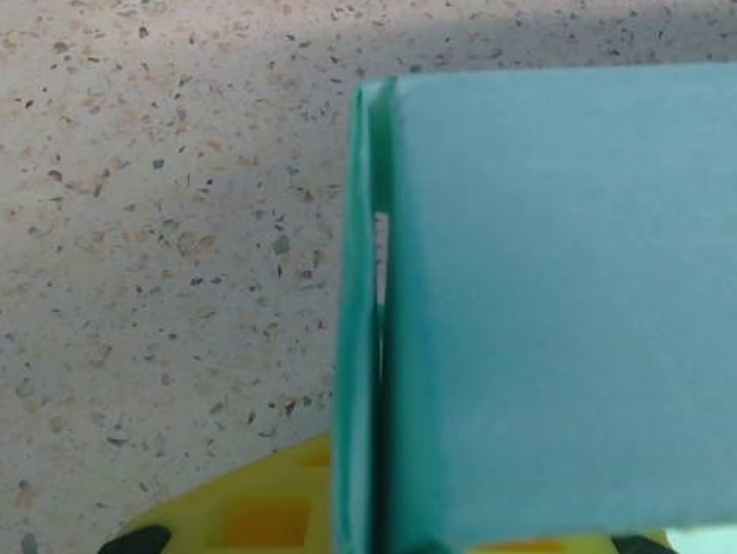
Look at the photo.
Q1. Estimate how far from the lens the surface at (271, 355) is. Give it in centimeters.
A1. 15.0

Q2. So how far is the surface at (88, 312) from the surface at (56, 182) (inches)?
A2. 1.4

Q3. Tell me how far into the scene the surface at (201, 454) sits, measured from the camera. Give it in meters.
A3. 0.144

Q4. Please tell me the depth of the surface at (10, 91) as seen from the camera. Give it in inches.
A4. 6.4

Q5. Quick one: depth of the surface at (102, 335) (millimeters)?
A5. 149

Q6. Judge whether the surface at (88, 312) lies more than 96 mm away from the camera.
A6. Yes

